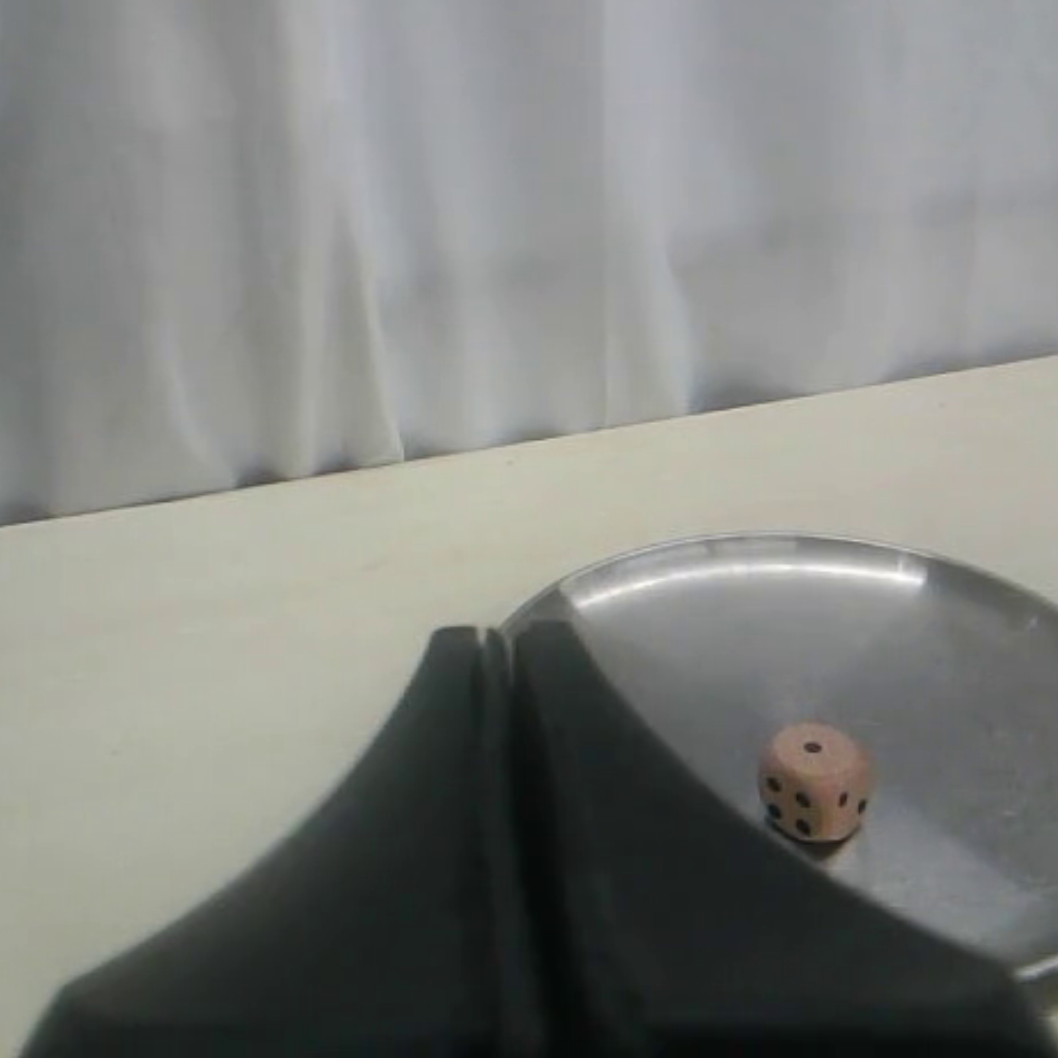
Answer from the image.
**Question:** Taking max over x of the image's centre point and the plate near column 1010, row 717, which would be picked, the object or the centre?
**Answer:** The object

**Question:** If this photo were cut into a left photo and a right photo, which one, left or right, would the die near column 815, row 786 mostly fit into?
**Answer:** Right

